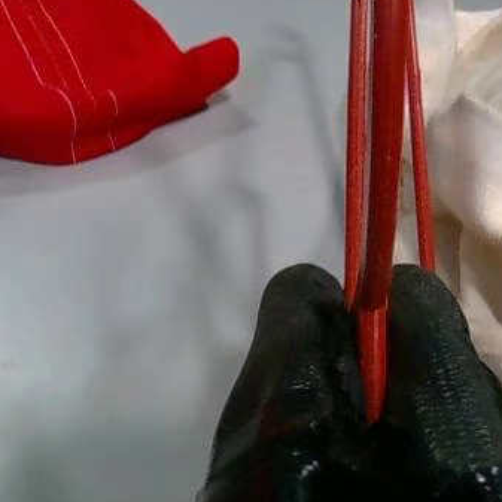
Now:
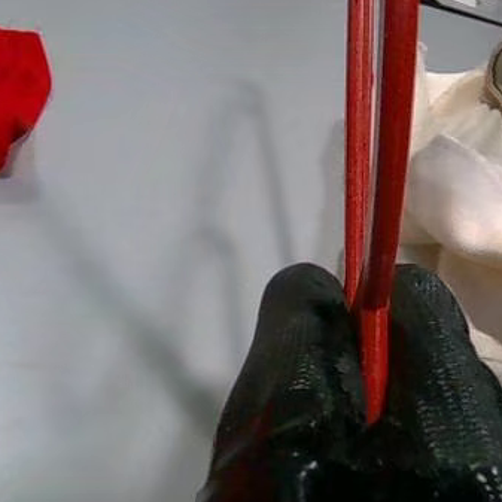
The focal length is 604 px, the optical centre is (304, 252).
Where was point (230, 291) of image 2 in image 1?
[230, 270]
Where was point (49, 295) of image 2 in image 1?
[35, 281]
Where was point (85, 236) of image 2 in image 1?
[76, 211]
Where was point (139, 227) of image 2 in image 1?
[135, 199]
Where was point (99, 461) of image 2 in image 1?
[80, 470]
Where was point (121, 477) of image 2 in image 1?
[104, 488]
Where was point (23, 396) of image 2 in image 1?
[1, 398]
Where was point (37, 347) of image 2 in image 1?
[20, 342]
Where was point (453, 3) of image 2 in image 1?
out of view
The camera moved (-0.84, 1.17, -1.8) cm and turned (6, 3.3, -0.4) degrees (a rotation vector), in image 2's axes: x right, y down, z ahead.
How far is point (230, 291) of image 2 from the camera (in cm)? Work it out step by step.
In image 1: (230, 270)
Lens distortion: small
Corrected for the turn = (230, 270) rotated by (-6, -3.3, 0.4) degrees = (193, 334)
Parallax in y = 334 - 291 = 43 px
Pixels from centre = 334 - 252 = 82 px
Depth = (focal length * move down - pixels from centre * move ahead) / parallax = (604 * 1.17 - 82 * (-1.8)) / 43 = (706.68 - (-147.6)) / 43 = 854.28 / 43 = 19.9 cm
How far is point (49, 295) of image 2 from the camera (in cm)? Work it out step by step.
In image 1: (35, 281)
Lens distortion: small
Corrected for the turn = (35, 281) rotated by (-6, -3.3, 0.4) degrees = (-11, 345)
Parallax in x = -11 - 49 = -60 px
Pixels from centre = -11 - 304 = -315 px
Depth = (focal length * move right - pixels from centre * move ahead) / parallax = (604 * (-0.84) - (-315) * (-1.8)) / (-60) = (-507.36 - 567) / (-60) = -1074.36 / (-60) = 17.9 cm
